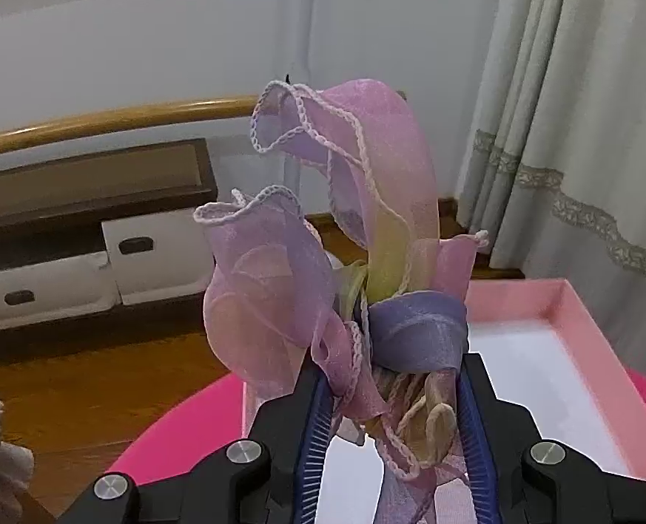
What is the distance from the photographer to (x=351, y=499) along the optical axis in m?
0.325

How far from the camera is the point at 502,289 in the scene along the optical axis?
45.7 cm

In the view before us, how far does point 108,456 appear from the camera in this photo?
3.855 ft

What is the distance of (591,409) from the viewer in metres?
0.374

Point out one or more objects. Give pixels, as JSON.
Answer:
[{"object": "lilac bow", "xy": [420, 333]}]

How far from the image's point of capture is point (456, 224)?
204.7 centimetres

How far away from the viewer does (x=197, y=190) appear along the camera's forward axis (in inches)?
52.88

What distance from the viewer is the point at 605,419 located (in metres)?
0.359
